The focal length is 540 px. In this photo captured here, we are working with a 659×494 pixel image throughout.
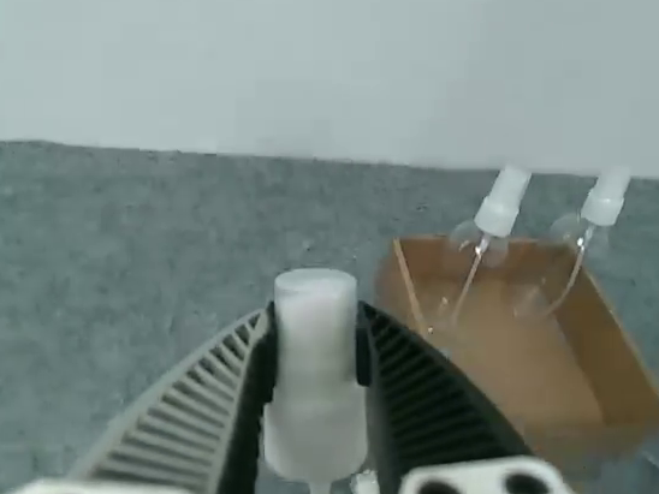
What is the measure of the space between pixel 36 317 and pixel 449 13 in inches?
14.99

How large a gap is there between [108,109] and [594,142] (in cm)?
48.1

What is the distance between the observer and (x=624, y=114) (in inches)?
21.65

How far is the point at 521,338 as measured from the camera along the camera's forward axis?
418 millimetres

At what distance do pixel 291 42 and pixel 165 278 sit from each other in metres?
0.211

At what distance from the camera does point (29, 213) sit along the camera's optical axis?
0.415 metres

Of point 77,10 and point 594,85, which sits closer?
point 77,10

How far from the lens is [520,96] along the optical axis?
1.677 ft

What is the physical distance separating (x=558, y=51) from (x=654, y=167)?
23.2 cm

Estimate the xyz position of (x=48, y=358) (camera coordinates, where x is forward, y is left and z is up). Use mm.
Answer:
(342, 172, -68)

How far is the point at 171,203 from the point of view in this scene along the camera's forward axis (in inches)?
17.70

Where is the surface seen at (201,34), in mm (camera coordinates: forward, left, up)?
(421, 99, 165)

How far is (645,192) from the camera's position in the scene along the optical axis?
599 millimetres

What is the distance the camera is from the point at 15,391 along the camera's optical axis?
325 mm

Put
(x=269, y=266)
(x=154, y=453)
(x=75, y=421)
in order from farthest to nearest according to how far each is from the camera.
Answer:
(x=269, y=266) → (x=75, y=421) → (x=154, y=453)

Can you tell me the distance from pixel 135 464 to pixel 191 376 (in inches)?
0.88

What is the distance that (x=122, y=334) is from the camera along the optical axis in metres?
0.361

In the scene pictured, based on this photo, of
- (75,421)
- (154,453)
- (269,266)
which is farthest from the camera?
(269,266)

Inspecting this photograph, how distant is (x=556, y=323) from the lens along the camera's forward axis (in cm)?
43.3

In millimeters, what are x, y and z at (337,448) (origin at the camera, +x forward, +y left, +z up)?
(137, -2, -50)

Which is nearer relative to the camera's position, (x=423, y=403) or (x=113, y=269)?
(x=423, y=403)

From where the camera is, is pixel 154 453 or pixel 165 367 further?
pixel 165 367

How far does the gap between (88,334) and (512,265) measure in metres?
0.320
